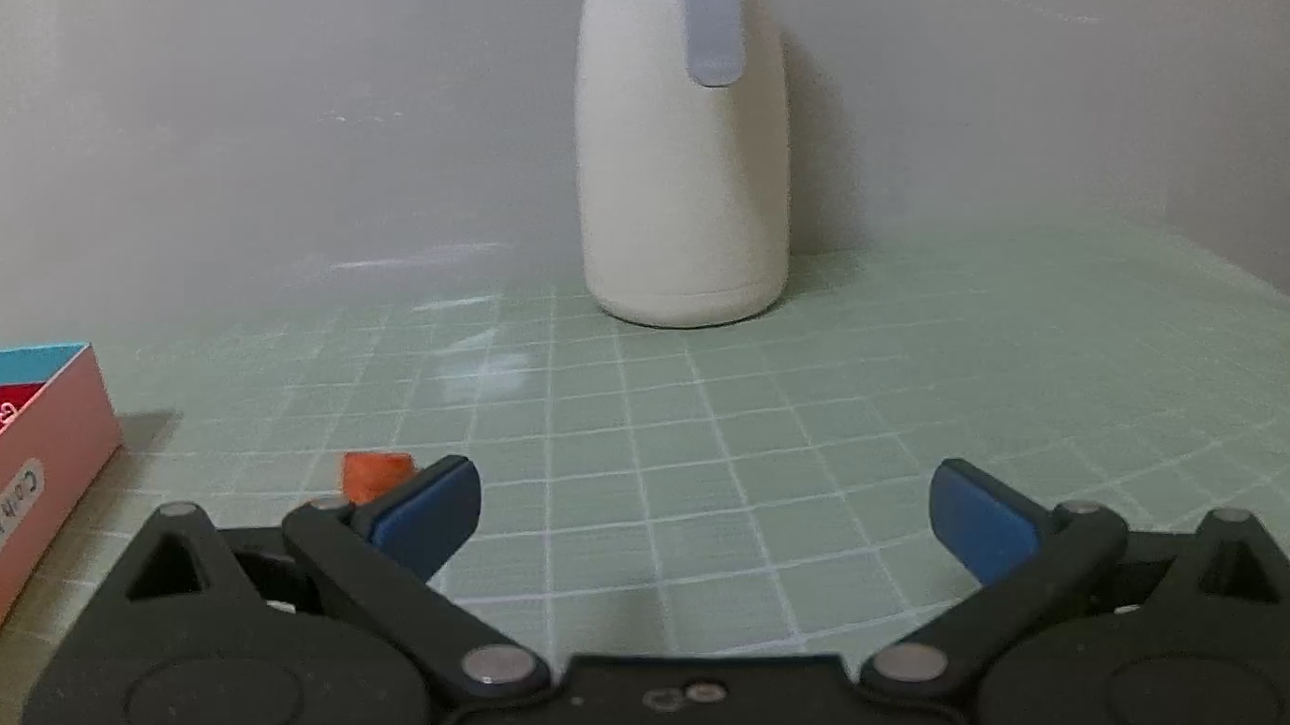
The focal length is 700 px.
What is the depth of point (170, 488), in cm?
24.2
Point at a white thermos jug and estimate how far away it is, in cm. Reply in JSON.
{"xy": [679, 100], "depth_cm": 35.2}
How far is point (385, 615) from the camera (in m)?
0.06
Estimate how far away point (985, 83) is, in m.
0.52
